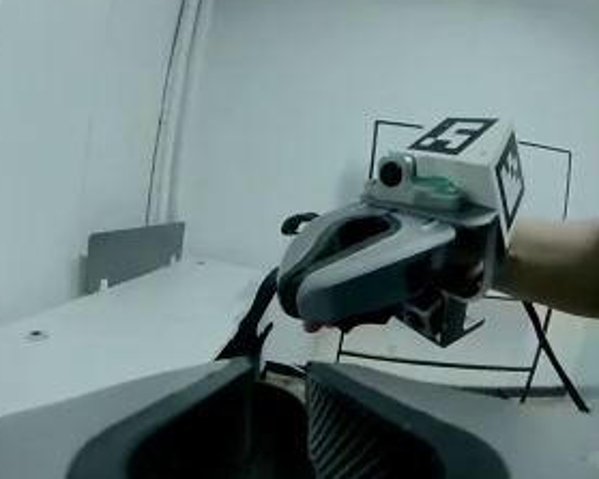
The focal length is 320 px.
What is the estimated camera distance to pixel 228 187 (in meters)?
1.965

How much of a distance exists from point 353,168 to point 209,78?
1101 mm

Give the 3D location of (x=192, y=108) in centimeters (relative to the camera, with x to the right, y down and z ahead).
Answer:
(-66.3, -80.8, 182.9)

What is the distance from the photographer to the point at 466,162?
19.2cm

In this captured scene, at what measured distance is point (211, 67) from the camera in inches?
73.98

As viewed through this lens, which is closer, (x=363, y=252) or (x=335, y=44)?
(x=363, y=252)

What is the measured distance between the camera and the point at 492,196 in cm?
18.8

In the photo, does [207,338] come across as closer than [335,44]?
Yes

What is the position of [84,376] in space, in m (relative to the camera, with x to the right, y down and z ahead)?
(-0.520, 0.353, 0.682)

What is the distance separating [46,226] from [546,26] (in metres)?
3.258

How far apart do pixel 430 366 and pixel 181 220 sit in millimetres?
1823

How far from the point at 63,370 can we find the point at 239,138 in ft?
5.258

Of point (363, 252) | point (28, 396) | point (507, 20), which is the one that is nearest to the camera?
point (363, 252)

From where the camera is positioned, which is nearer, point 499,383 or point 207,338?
point 207,338

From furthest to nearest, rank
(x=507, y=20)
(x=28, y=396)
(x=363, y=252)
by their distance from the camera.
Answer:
1. (x=507, y=20)
2. (x=28, y=396)
3. (x=363, y=252)

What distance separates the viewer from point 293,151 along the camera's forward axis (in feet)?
6.363

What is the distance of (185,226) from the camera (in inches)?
78.21

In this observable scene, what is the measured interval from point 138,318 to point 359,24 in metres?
2.097

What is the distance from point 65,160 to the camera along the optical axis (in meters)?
1.007

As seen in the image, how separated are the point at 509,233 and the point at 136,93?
1652 millimetres

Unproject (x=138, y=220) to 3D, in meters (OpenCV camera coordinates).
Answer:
(-0.868, -0.093, 1.621)

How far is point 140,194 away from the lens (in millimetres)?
1601

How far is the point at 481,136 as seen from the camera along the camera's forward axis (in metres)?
0.205
